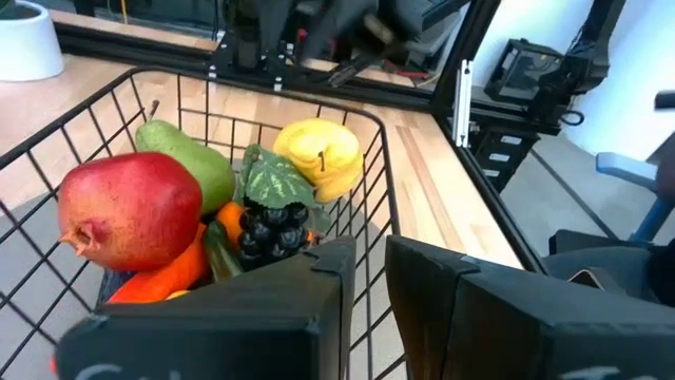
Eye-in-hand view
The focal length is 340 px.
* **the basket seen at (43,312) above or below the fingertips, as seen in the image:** below
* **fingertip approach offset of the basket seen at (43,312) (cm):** 10.4
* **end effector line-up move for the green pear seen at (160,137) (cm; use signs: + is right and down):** -15.1, -0.6
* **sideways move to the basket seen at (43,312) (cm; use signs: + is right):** -22.6
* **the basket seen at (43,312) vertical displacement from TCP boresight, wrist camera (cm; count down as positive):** 11.0
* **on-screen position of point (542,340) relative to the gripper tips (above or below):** below
